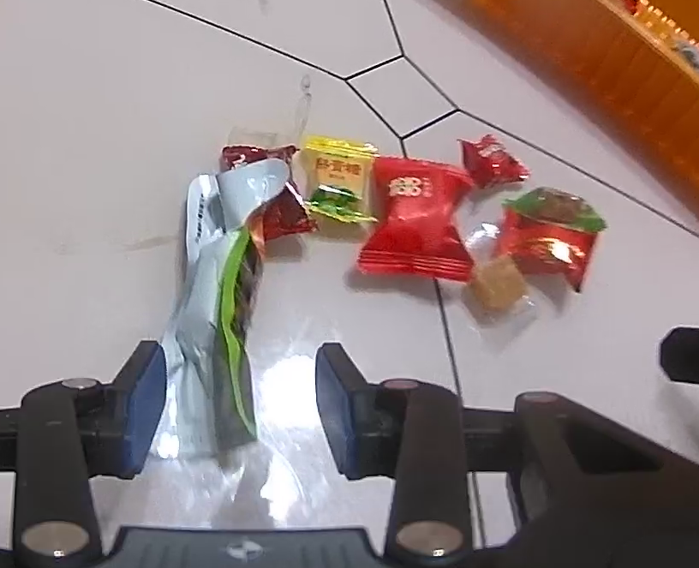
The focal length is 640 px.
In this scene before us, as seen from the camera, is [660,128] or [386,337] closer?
[386,337]

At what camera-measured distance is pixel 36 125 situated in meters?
0.260

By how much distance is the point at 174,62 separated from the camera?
298mm

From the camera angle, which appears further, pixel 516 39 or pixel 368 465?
pixel 516 39

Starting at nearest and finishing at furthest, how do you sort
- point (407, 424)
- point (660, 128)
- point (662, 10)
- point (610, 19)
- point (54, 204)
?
point (407, 424) < point (54, 204) < point (610, 19) < point (660, 128) < point (662, 10)

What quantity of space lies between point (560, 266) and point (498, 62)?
0.149 metres

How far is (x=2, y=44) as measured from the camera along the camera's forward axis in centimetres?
27.6

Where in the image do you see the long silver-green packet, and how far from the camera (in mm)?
[217,310], 210 mm

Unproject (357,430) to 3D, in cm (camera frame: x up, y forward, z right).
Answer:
(-2.4, 10.3, 0.2)

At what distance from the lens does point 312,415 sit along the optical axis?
9.37 inches

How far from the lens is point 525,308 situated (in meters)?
0.284

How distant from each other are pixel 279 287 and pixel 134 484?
9.7 cm

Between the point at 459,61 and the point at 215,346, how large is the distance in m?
0.234

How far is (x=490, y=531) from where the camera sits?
0.230 meters

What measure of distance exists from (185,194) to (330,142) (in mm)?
70

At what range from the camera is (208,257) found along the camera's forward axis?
0.738 ft

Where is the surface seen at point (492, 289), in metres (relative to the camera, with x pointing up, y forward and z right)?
(-0.003, 0.267, 0.061)

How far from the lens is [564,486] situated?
0.074 metres
